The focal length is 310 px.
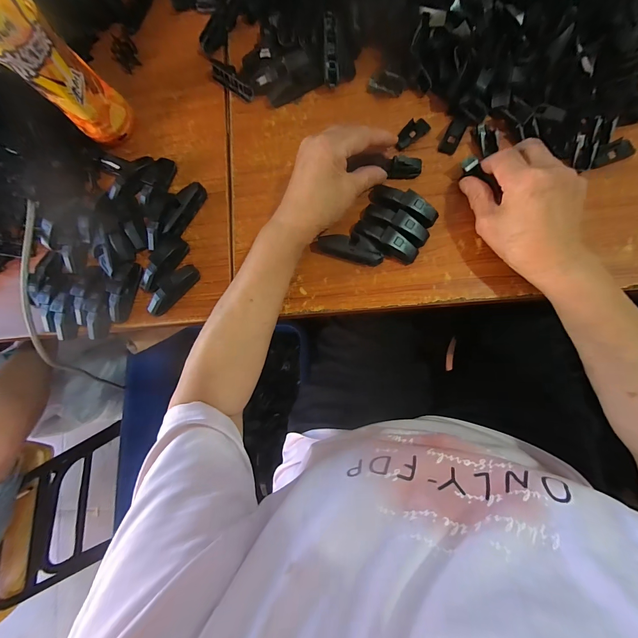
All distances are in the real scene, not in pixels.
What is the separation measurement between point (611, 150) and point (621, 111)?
1.73 inches

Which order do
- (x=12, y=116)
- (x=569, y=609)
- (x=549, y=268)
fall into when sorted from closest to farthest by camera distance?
1. (x=569, y=609)
2. (x=549, y=268)
3. (x=12, y=116)

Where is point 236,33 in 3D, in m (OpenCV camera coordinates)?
(-0.110, -0.378, 0.406)

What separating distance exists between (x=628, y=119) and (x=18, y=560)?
1.255 m

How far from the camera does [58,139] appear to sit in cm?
39.2

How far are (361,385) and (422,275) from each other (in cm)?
16.3

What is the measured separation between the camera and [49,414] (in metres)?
0.774

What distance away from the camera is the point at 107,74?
439 mm

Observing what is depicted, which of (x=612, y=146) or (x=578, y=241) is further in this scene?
(x=612, y=146)

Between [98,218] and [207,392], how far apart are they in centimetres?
26.7

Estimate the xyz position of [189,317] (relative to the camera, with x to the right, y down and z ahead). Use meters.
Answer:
(-0.155, -0.002, 0.367)

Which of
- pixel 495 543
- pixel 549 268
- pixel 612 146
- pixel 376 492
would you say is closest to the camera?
pixel 495 543

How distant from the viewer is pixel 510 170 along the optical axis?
272mm

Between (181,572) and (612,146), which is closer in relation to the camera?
(181,572)

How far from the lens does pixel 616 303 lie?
262mm

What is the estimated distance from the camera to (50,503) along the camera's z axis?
2.272ft

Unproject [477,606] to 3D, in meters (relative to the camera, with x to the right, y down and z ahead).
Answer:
(0.084, 0.152, 0.163)

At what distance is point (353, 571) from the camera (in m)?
0.190

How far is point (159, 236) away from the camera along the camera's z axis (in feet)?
1.206

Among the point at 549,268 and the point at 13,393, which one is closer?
the point at 549,268

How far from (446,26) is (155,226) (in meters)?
0.386

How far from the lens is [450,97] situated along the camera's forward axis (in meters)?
0.343

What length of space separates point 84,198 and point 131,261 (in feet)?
0.398
